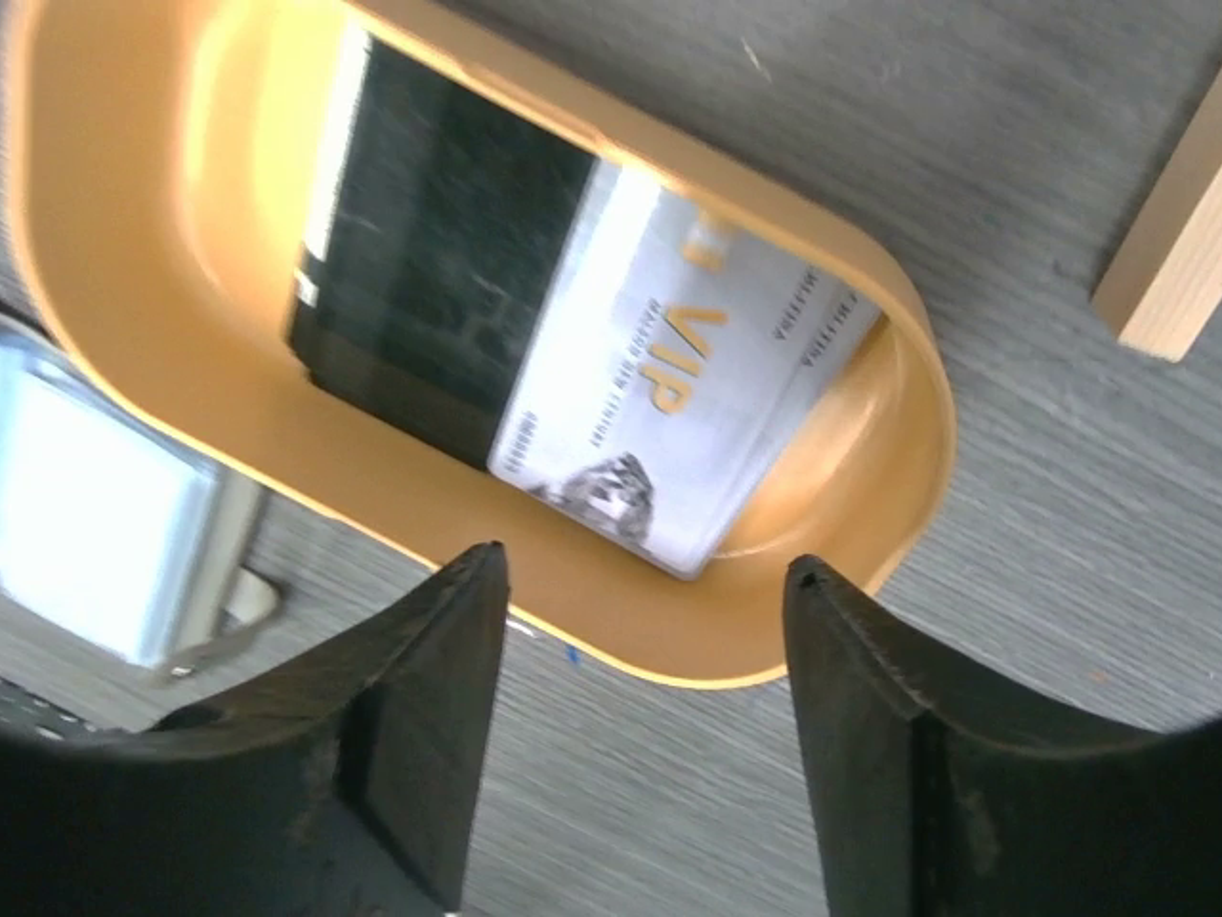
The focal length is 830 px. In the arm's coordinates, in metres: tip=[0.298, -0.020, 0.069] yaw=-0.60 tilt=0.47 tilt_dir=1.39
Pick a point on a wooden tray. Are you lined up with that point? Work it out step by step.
Wooden tray: pixel (165, 90)
Where the gripper would land: (684, 465)
Offset right in the picture ≈ -0.113 m
Offset up in the picture ≈ 0.078 m
Picture right, in the arm's axes = (cos(yaw), sin(yaw)) = (cos(-0.60), sin(-0.60)) = (0.825, -0.565)
Picture up, in the arm's axes = (-sin(yaw), cos(yaw)) = (0.565, 0.825)
Move = offset right × picture right + offset up × picture up = -0.113 × (0.825, -0.565) + 0.078 × (0.565, 0.825) = (-0.049, 0.128) m
New position = tip + move = (0.298, -0.020) + (-0.049, 0.128) = (0.249, 0.108) m
Distance to move = √((-0.049)² + 0.128²) = 0.137 m
Lined up (within 0.02 m)? 0.137 ≥ 0.02, so no
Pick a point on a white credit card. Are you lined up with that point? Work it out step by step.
White credit card: pixel (699, 333)
Where the gripper would land: (684, 465)
Offset right in the picture ≈ 0.003 m
Offset up in the picture ≈ 0.031 m
Picture right, in the arm's axes = (cos(yaw), sin(yaw)) = (cos(-0.60), sin(-0.60)) = (0.825, -0.565)
Picture up, in the arm's axes = (-sin(yaw), cos(yaw)) = (0.565, 0.825)
Move = offset right × picture right + offset up × picture up = 0.003 × (0.825, -0.565) + 0.031 × (0.565, 0.825) = (0.020, 0.024) m
New position = tip + move = (0.298, -0.020) + (0.020, 0.024) = (0.318, 0.004) m
Distance to move = √(0.020² + 0.024²) = 0.031 m
Lined up (within 0.02 m)? 0.031 ≥ 0.02, so no
